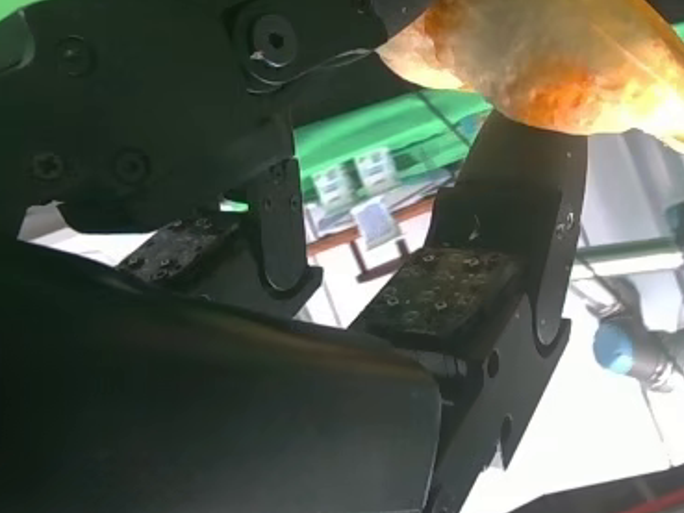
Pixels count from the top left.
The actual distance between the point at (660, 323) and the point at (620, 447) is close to 0.44 m.
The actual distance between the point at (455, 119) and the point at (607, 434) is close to 1.40 m.
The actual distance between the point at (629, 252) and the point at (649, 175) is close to 0.30 m.
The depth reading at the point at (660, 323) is 1.68 m.
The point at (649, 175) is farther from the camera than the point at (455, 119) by 0.72 m.
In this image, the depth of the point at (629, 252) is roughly 1.38 m.
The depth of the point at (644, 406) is 1.89 m.
